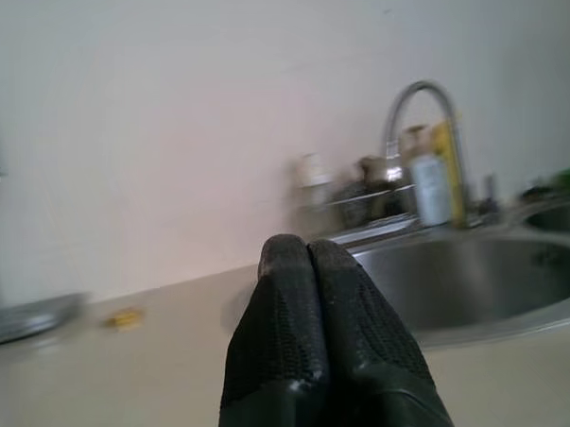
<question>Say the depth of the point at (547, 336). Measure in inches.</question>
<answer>It's about 8.9 inches away.</answer>
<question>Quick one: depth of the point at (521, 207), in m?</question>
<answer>About 0.738 metres from the camera.</answer>
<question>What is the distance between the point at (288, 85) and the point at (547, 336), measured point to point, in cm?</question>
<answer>roughly 62.2 centimetres</answer>
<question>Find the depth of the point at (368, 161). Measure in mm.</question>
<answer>Looks like 638 millimetres.</answer>
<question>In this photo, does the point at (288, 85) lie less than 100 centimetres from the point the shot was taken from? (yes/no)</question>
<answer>yes</answer>
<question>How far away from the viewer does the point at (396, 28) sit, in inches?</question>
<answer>Its depth is about 30.6 inches.</answer>
